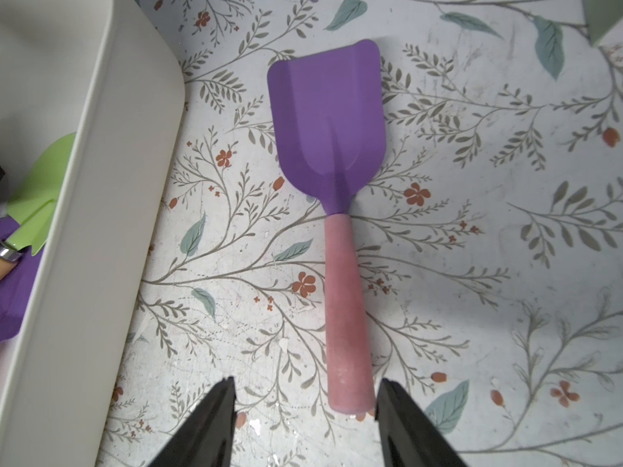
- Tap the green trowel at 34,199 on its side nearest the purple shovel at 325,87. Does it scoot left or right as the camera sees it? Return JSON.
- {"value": "left"}
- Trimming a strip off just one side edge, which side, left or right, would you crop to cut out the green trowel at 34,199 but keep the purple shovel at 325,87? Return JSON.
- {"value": "left"}
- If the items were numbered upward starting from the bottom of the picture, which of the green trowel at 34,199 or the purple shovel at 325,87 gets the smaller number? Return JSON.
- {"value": "the green trowel"}
